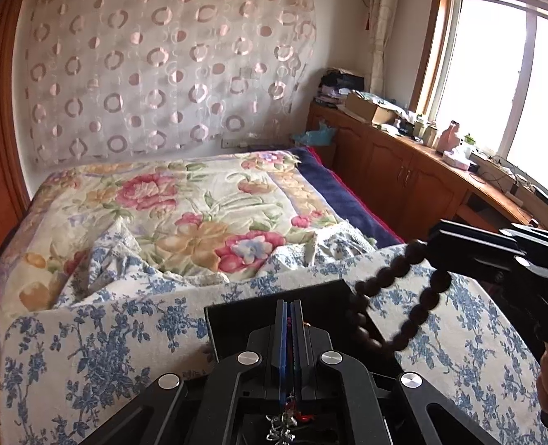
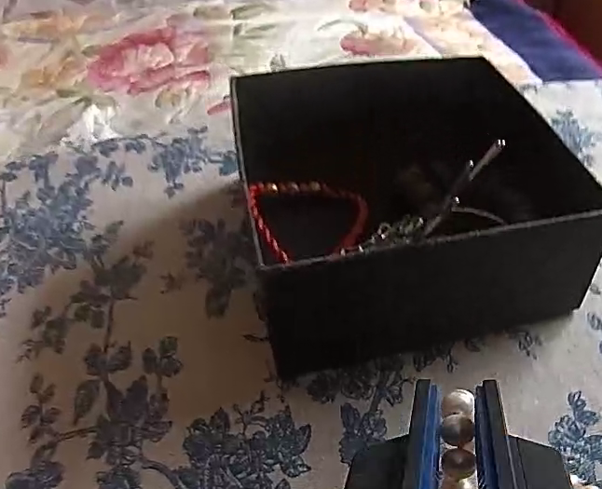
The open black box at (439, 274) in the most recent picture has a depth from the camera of 0.6 ft.
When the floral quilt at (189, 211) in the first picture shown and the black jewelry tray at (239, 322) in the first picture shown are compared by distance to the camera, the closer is the black jewelry tray.
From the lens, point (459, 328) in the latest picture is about 0.7 ft away.
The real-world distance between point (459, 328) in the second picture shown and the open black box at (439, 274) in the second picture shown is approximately 0.1 ft.
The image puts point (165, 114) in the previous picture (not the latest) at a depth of 5.4 ft.
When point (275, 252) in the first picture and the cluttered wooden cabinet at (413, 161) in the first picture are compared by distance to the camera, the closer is point (275, 252) in the first picture.
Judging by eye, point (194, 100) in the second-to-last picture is 5.5 ft from the camera.
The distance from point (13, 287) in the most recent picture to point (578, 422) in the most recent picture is 0.8 ft.
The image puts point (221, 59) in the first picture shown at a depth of 5.1 ft.
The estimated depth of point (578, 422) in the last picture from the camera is 0.6 ft.
